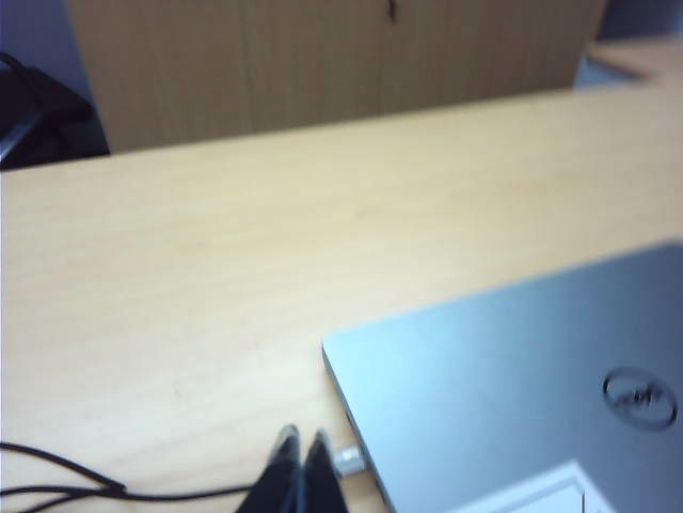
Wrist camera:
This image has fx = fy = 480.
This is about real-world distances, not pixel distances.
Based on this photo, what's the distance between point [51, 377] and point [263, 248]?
7.6 inches

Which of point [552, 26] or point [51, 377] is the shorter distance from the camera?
point [51, 377]

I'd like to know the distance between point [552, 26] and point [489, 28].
12.1 inches

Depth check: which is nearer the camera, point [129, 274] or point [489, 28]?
point [129, 274]

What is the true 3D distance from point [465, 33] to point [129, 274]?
73.2 inches

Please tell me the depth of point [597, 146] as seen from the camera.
24.8 inches

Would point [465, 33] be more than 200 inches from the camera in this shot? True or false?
false

